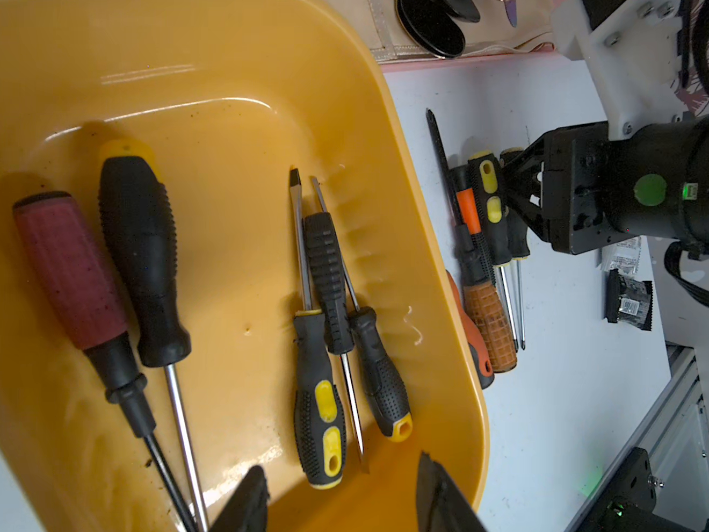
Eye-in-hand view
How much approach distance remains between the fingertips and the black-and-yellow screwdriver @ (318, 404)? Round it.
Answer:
7 cm.
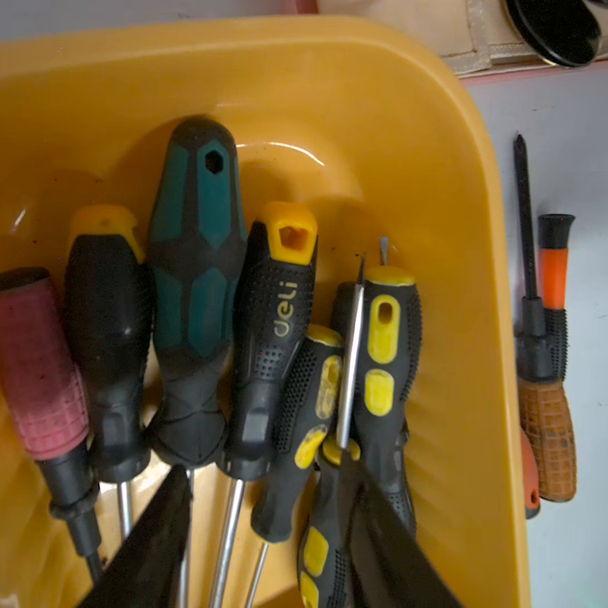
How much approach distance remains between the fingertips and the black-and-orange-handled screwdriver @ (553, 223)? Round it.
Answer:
12 cm.
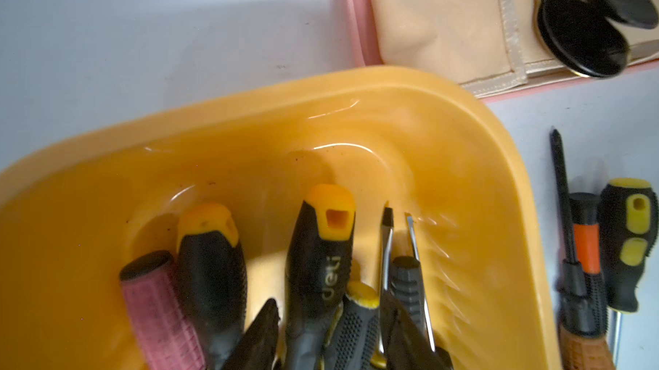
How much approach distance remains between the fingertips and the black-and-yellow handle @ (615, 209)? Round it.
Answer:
6 cm.
